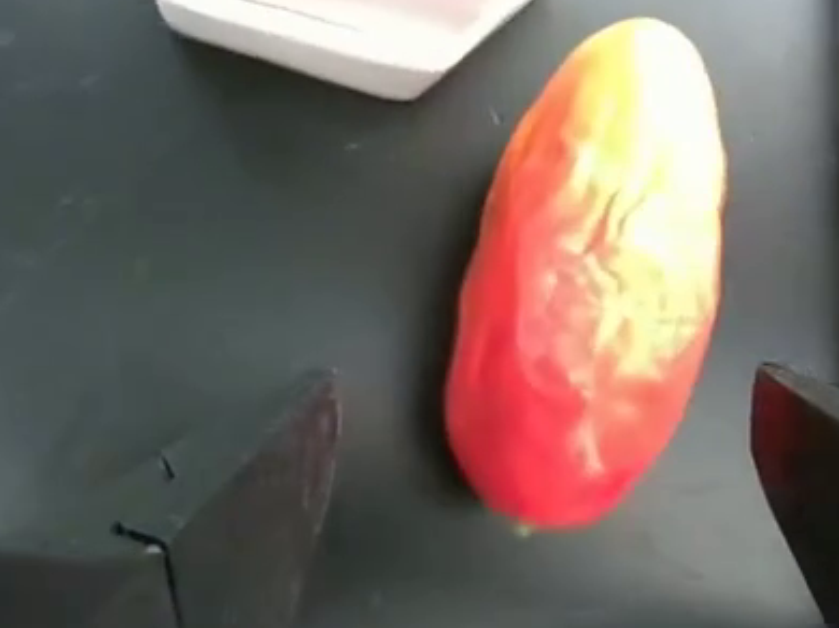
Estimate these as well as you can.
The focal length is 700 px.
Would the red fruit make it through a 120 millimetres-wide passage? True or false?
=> True.
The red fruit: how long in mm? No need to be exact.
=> The estimate for the length of the red fruit is 117 millimetres.
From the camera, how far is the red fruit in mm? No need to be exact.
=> The red fruit is at a depth of 140 millimetres.
